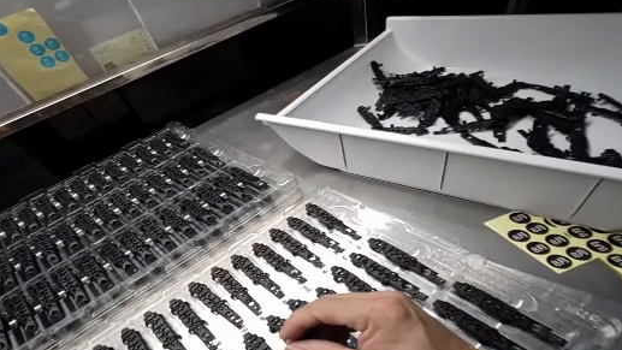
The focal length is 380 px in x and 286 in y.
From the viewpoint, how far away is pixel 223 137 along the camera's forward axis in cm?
65.3

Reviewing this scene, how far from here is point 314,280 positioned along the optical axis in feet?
1.303

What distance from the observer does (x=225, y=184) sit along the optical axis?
498 millimetres

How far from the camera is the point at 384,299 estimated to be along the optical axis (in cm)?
24.0

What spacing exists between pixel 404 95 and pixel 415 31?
0.634 ft

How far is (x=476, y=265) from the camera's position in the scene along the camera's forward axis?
1.292 feet

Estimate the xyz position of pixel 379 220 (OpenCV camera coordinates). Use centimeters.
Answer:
(7.5, 7.0, 45.2)

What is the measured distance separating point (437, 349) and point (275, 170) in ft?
1.105

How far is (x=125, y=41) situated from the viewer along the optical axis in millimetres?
535

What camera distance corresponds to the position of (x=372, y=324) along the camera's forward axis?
23.1 centimetres

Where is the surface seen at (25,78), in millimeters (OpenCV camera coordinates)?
(-390, -176, 468)

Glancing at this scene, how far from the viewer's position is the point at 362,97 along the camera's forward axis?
2.085 ft

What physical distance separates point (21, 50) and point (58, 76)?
0.193ft

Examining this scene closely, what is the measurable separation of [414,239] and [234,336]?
0.749 feet

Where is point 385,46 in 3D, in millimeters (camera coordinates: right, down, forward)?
(122, -296, 707)

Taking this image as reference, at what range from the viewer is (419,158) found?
443 millimetres

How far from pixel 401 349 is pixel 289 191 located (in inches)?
12.09

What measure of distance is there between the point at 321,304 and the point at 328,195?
25.8cm
